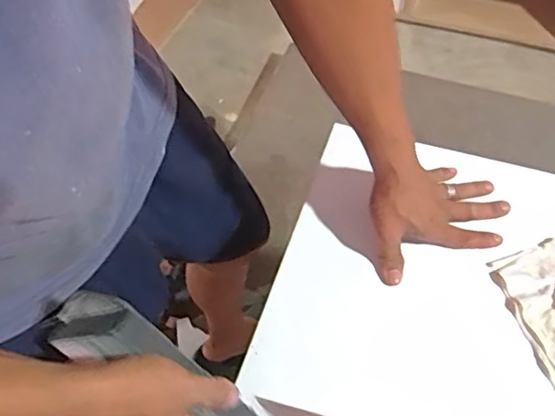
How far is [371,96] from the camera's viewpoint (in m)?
0.430

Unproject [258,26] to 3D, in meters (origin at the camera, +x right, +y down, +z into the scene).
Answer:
(-0.060, -0.653, 2.076)

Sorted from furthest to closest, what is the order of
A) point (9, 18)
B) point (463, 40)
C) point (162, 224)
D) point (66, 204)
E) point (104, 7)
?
1. point (463, 40)
2. point (162, 224)
3. point (66, 204)
4. point (104, 7)
5. point (9, 18)

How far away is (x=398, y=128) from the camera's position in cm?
46.6

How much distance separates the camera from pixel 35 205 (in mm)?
348

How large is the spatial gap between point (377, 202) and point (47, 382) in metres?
0.299

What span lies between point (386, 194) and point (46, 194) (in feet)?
0.923

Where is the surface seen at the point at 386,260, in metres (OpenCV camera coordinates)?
(0.109, 0.052, 0.549)

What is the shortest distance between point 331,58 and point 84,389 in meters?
0.272

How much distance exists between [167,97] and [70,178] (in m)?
0.219

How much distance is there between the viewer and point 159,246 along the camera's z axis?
595 millimetres

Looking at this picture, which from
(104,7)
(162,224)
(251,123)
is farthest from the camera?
(251,123)

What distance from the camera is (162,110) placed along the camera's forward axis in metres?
0.555

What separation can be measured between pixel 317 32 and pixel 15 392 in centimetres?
28.9

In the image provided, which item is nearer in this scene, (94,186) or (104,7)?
(104,7)

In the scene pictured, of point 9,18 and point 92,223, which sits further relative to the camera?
point 92,223

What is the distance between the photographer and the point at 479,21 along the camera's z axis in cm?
186.3

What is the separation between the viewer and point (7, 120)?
0.267m

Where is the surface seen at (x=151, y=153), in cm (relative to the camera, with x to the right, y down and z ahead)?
(-11.4, -5.0, 54.6)

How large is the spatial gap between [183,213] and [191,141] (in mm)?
76

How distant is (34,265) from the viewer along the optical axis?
1.415ft

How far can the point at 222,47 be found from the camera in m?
2.032

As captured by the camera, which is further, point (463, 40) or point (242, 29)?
point (242, 29)
